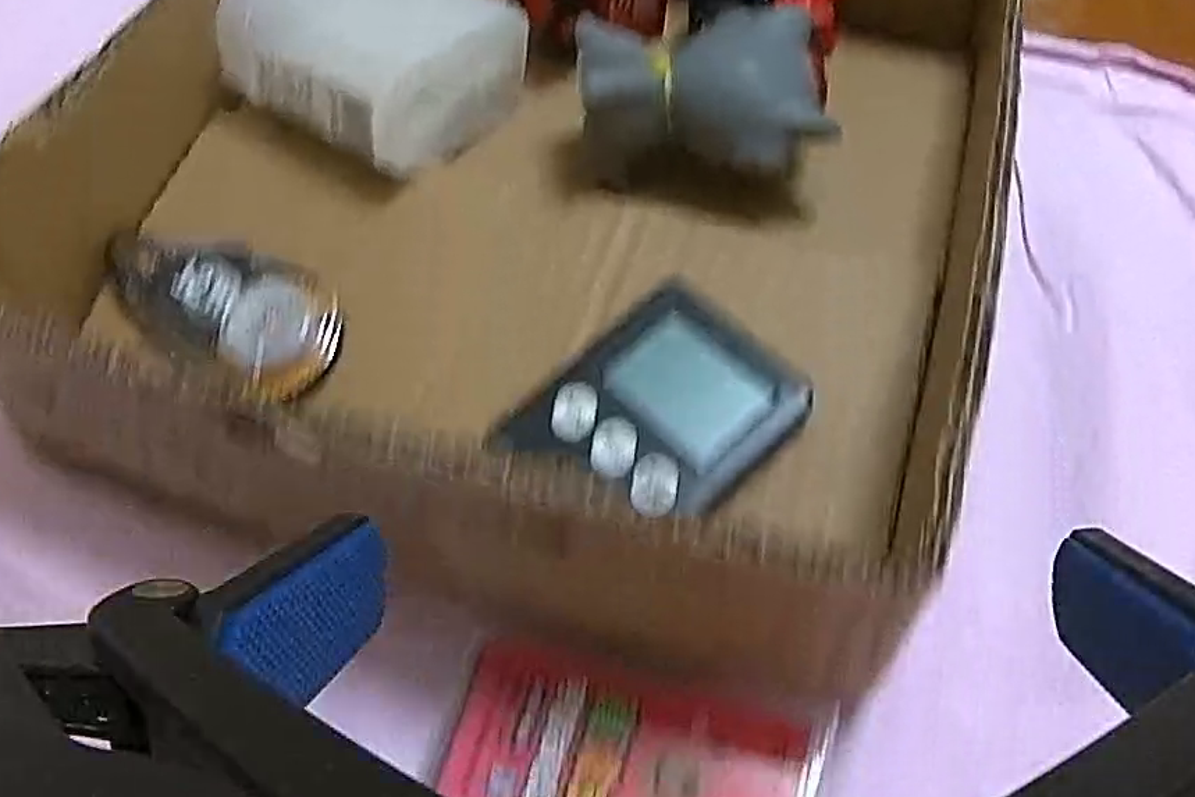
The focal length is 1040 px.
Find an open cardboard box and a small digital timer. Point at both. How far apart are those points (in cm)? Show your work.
Open cardboard box: pixel (732, 573), depth ≈ 17.8 cm
Small digital timer: pixel (668, 392), depth ≈ 25.1 cm
Difference across the image ≈ 2.9 cm
Depth difference = 25.1 - 17.8 = 7.3 cm
Total distance = sqrt(difference across the image^2 + depth difference^2) = sqrt(2.9^2 + 7.3^2) = 7.9 cm
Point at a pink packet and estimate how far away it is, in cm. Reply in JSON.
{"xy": [642, 743], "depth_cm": 21.3}
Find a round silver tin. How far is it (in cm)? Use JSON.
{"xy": [238, 295], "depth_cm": 25.5}
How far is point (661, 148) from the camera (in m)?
0.301
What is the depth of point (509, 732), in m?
0.212
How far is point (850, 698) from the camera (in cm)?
22.0
